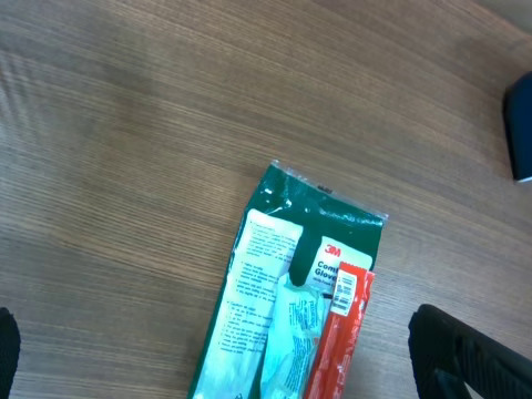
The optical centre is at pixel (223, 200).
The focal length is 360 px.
1. how far is the green packet from the camera along each axis (x right, y down, z forward)? give three numbers in metres.
(0.073, 0.027, 0.315)
2. Estimate the package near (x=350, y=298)'s position minus the fingertip point, component-wise along the camera axes x right, y down, z forward, in metres.
(0.114, 0.053, 0.223)
